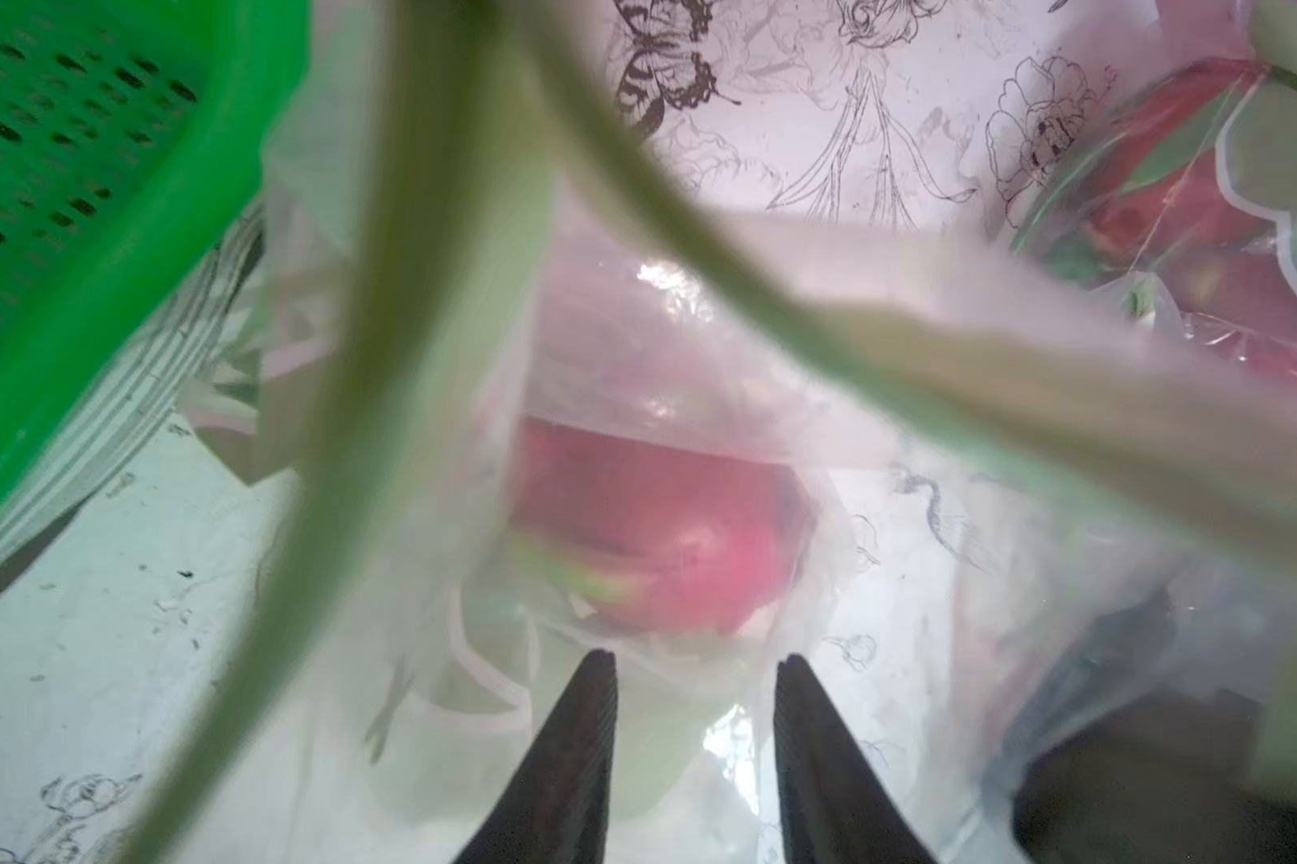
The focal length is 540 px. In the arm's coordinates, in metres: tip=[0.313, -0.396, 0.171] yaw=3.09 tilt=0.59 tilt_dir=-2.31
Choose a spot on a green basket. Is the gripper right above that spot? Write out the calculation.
Green basket: at (126, 14)
Where the gripper would land: (560, 493)
Gap right in the image ≈ -0.136 m
Gap up in the image ≈ 0.158 m
Image right, in the arm's axes = (cos(yaw), sin(yaw)) = (cos(3.09), sin(3.09)) = (-0.999, 0.052)
Image up, in the arm's axes = (-sin(yaw), cos(yaw)) = (-0.052, -0.999)
Move = gap right × image right + gap up × image up = -0.136 × (-0.999, 0.052) + 0.158 × (-0.052, -0.999) = (0.128, -0.165) m
Target = tip + move = (0.313, -0.396) + (0.128, -0.165) = (0.441, -0.561) m
Length of the move = √(0.128² + (-0.165)²) = 0.209 m
Lined up (within 0.02 m)? 0.209 ≥ 0.02, so no
